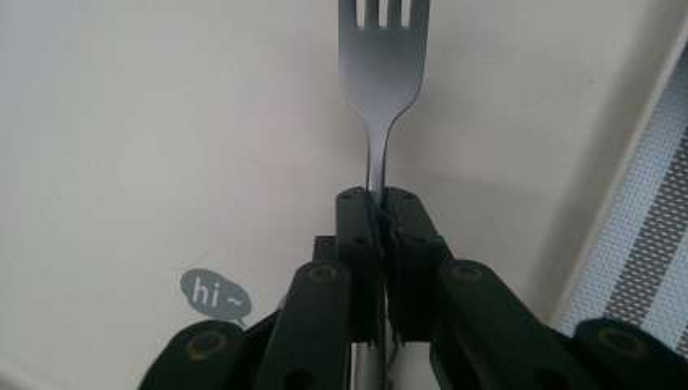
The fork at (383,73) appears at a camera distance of 9 cm.
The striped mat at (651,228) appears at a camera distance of 11 cm.
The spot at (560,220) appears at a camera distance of 12 cm.
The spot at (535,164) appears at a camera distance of 12 cm.
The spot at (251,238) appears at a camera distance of 14 cm.
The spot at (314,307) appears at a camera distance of 6 cm.
